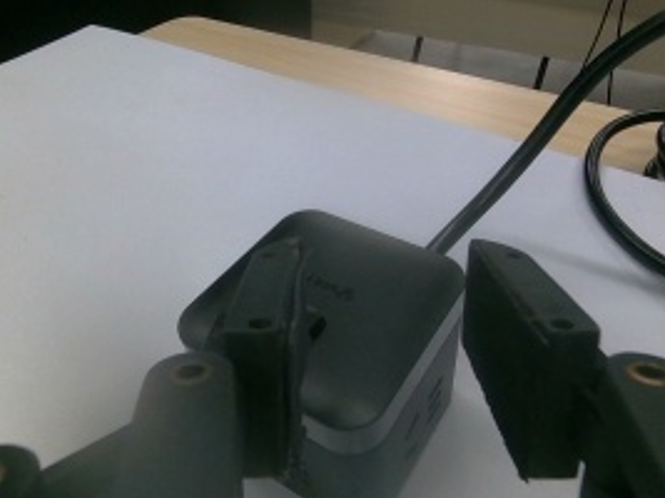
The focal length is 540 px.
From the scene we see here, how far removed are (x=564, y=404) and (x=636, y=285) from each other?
16.4 centimetres

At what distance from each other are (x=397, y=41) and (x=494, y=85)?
136.6 centimetres

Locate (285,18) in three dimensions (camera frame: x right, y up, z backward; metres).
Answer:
(-0.100, 0.490, -1.151)

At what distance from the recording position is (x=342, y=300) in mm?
139

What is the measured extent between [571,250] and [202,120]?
0.226 meters

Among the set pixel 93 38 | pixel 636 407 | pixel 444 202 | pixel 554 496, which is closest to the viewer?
pixel 636 407

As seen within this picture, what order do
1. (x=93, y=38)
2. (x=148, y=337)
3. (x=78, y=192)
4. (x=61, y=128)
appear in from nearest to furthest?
1. (x=148, y=337)
2. (x=78, y=192)
3. (x=61, y=128)
4. (x=93, y=38)

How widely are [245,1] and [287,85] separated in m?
0.757

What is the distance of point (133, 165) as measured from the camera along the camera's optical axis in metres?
0.306

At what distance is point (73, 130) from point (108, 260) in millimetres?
138

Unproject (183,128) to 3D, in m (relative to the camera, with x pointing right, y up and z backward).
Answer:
(-0.091, 0.074, -0.332)

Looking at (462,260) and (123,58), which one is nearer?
(462,260)

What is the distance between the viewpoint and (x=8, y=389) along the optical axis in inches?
7.77

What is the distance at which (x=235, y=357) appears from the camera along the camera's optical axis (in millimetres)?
76

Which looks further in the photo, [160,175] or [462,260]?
[160,175]

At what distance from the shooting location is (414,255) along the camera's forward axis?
0.490ft

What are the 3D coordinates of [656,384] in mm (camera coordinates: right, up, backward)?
(39, -16, -64)

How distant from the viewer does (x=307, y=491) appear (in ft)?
0.500

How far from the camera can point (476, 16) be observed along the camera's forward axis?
1351mm

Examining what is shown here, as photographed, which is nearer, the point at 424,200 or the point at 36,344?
the point at 36,344

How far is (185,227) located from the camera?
26.0cm

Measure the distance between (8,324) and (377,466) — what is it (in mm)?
171

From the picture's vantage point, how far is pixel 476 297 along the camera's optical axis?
9.9 centimetres
